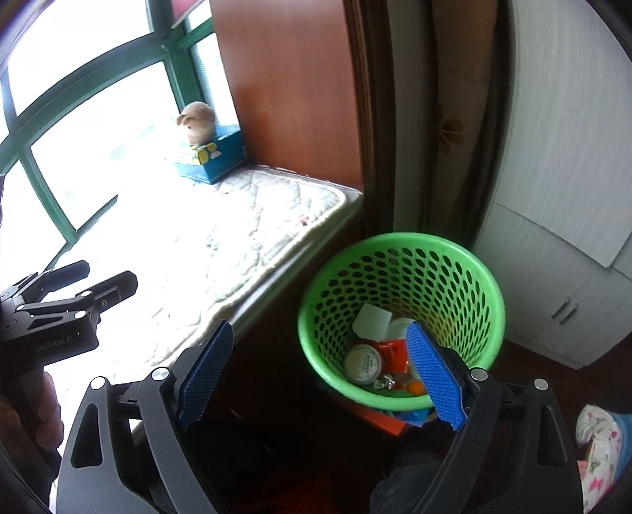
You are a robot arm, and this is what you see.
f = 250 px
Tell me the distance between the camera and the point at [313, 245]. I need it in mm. ~332 millimetres
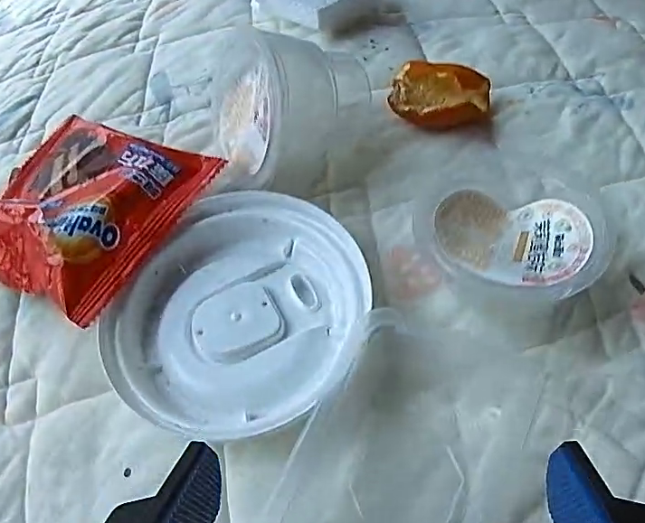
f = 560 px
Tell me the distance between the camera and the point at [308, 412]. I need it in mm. ~164 millimetres
